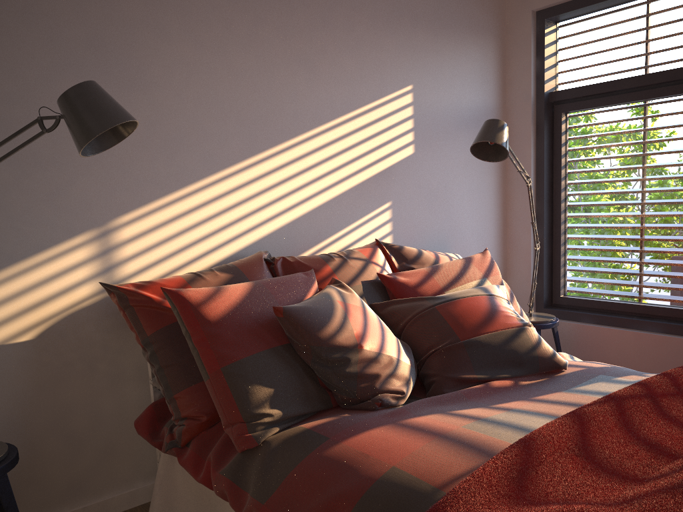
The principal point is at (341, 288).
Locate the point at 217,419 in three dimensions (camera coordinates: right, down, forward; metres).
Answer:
(-0.44, 0.46, 2.09)

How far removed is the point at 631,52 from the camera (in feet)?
11.1

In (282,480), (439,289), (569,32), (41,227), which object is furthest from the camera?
(569,32)

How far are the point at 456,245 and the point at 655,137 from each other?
1.26 meters

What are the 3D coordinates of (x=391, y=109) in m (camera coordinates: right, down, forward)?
(0.28, -0.98, 3.24)

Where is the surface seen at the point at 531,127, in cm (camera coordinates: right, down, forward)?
(121, -103, 376)

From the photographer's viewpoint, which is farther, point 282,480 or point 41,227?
point 41,227

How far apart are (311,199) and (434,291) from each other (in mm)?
775

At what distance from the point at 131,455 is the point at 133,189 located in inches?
43.5

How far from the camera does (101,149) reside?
1802 millimetres

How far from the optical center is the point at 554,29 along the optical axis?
373 cm

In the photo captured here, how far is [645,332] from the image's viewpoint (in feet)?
11.1

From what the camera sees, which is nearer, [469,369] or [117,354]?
[469,369]

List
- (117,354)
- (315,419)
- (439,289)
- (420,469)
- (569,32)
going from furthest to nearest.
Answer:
(569,32)
(439,289)
(117,354)
(315,419)
(420,469)

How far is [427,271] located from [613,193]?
1554 mm

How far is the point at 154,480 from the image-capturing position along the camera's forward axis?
8.36 feet

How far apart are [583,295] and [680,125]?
44.7 inches

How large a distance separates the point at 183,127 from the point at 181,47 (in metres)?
0.32

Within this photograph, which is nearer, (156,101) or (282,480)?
(282,480)

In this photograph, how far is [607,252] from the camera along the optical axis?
12.0 feet

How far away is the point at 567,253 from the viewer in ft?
12.7

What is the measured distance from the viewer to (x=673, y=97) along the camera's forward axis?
3258 millimetres

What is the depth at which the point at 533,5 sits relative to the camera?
3645 millimetres
